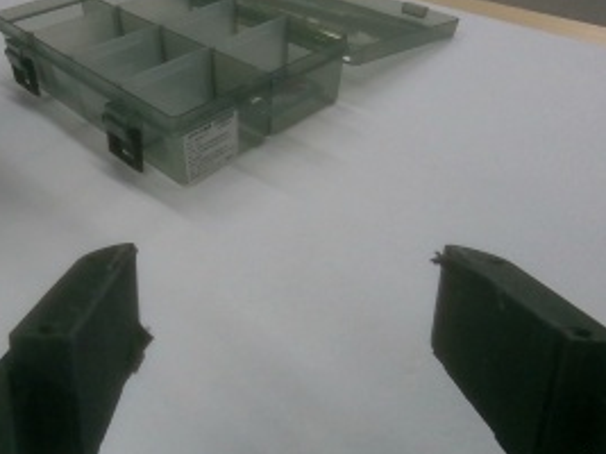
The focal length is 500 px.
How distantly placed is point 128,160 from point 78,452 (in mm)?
210

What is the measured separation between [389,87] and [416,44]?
65 millimetres

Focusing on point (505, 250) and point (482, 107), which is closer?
point (505, 250)

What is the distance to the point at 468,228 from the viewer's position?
24.6 cm

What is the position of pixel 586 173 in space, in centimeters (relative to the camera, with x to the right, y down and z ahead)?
(14.9, -2.8, 28.1)

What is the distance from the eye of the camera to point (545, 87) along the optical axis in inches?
13.59

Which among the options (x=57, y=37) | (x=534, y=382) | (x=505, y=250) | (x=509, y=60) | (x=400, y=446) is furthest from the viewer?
(x=509, y=60)

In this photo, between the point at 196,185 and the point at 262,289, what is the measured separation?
0.077 metres

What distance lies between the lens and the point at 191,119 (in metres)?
0.233

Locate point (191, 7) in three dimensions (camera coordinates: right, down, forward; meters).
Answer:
(-0.084, -0.164, 0.366)

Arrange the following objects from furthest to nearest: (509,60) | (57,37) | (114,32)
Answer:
(509,60), (114,32), (57,37)

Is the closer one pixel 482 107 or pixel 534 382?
pixel 534 382

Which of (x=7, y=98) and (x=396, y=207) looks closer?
(x=396, y=207)

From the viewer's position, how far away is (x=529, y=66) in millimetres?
365

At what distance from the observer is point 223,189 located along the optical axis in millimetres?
255

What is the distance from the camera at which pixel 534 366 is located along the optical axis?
0.075 metres

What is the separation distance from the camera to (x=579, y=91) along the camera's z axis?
13.53 inches

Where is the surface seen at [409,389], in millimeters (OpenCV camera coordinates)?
(38, 59, 183)

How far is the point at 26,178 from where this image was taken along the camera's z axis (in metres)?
0.253

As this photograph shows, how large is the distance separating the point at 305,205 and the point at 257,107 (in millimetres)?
59

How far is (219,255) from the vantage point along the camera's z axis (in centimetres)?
22.3

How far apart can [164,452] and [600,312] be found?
0.590 ft

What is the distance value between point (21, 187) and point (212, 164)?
10.3 centimetres
